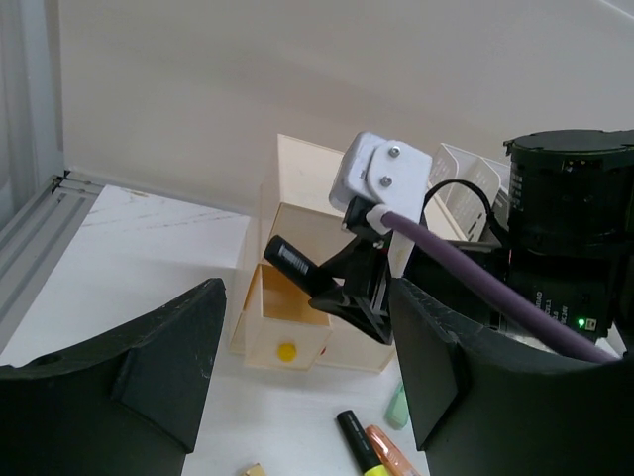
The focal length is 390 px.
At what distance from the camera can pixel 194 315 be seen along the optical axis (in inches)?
4.50

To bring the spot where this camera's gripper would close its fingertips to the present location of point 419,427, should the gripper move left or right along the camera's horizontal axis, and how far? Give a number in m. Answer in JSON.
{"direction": "right", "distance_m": 0.033}

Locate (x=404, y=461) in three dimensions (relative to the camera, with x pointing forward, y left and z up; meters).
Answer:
(0.459, -0.101, -0.260)

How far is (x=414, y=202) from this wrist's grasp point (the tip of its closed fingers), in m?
0.079

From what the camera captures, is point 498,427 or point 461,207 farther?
point 461,207

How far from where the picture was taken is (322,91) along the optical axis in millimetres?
665

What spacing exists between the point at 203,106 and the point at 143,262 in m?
0.282

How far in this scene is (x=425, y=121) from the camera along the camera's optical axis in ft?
2.352

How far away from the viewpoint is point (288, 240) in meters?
0.403

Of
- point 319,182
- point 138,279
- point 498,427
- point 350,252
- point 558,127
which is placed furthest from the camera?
point 558,127

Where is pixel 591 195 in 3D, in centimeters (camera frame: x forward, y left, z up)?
(18.4, -13.0, 2.3)

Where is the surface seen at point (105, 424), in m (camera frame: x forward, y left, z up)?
(0.068, 0.038, -0.032)

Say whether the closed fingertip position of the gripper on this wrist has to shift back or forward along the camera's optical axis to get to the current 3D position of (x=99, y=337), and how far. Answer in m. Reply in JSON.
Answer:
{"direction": "back", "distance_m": 0.060}

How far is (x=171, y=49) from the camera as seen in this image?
600 millimetres

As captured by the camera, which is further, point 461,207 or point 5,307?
point 461,207

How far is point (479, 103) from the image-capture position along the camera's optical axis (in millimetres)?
706

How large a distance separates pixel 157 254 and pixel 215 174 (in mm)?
211

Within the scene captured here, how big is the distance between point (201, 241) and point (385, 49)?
0.443m

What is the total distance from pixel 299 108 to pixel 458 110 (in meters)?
0.292

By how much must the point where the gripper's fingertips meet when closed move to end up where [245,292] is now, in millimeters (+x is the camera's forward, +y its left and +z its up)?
(309, 82, -41)

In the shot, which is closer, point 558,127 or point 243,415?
point 243,415

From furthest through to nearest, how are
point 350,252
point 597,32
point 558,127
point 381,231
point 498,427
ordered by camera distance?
point 558,127 → point 597,32 → point 350,252 → point 381,231 → point 498,427

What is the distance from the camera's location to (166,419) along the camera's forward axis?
0.094 m

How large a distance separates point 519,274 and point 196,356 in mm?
184

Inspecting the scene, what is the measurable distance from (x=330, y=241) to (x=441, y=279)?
0.613 ft

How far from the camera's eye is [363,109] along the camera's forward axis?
69.1cm

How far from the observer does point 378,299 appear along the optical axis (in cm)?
22.8
